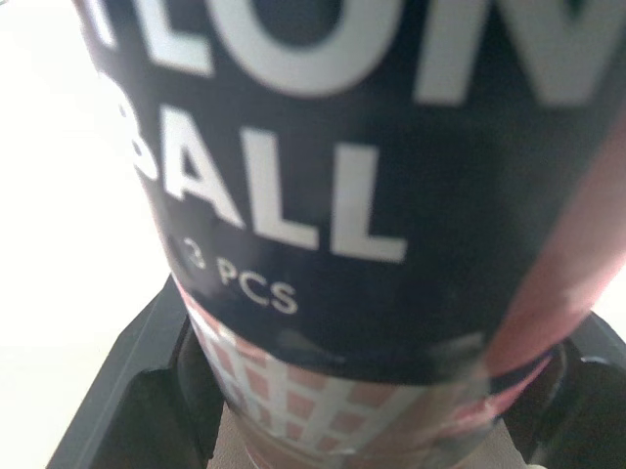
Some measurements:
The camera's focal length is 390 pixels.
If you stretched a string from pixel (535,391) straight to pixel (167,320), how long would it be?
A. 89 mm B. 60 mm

B

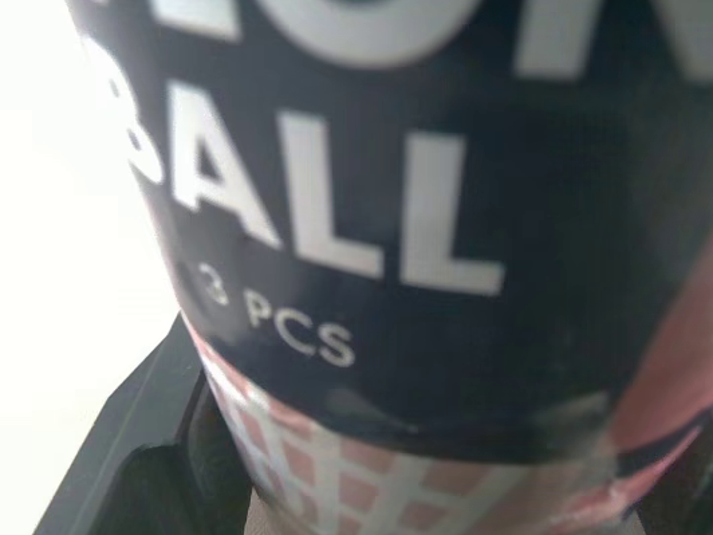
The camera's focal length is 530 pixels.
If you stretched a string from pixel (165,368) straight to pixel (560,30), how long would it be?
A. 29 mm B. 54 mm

B

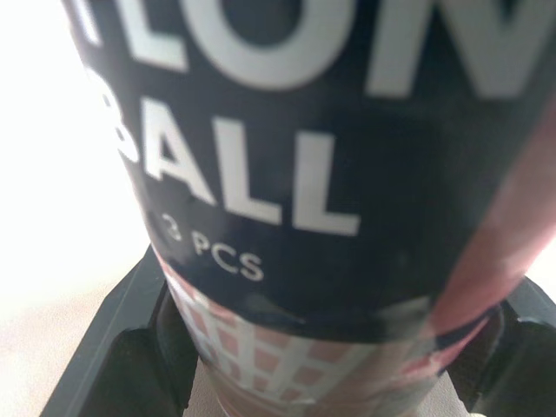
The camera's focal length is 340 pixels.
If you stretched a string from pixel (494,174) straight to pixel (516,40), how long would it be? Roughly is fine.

12 mm.

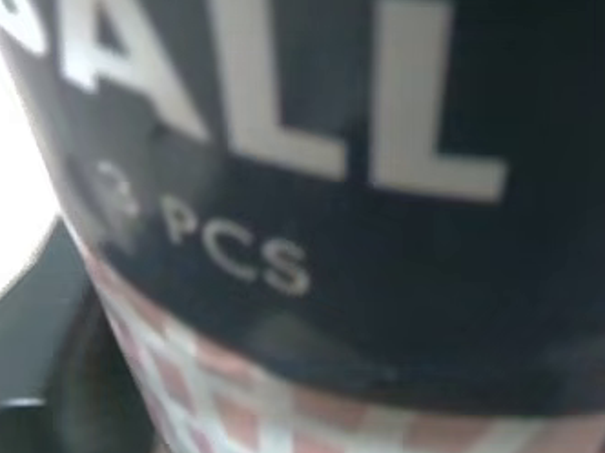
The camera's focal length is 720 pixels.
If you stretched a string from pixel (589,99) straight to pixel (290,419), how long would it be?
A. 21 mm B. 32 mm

B

